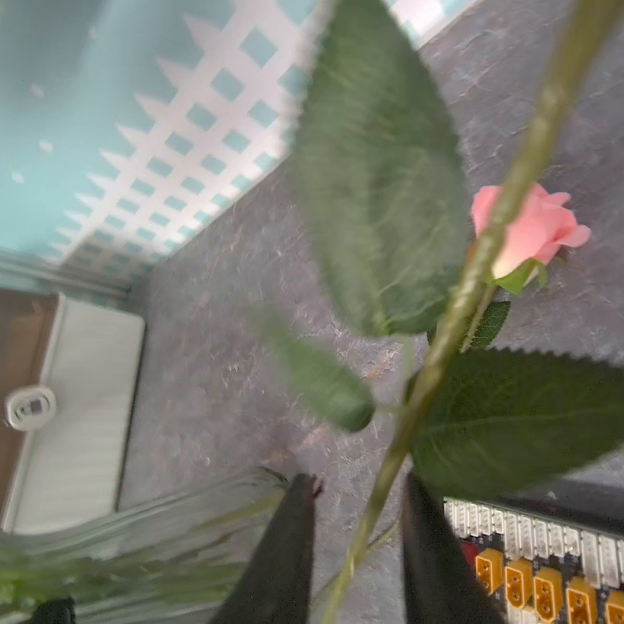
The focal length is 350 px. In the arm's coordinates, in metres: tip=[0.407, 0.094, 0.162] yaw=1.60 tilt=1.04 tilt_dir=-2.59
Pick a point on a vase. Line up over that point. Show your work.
Vase: at (148, 564)
Spot straight below the gripper: (525, 477)
Offset right in the image ≈ -0.216 m
Offset up in the image ≈ -0.055 m
Image right, in the arm's axes = (cos(yaw), sin(yaw)) = (cos(1.60), sin(1.60)) = (-0.029, 1.000)
Image up, in the arm's axes = (-sin(yaw), cos(yaw)) = (-1.000, -0.029)
Move = offset right × image right + offset up × image up = -0.216 × (-0.029, 1.000) + (-0.055) × (-1.000, -0.029) = (0.061, -0.214) m
Goal = tip + move = (0.407, 0.094) + (0.061, -0.214) = (0.468, -0.120) m
Length of the move = √(0.061² + (-0.214)²) = 0.223 m
Lined up before moving (within 0.02 m)? 0.223 ≥ 0.02, so no
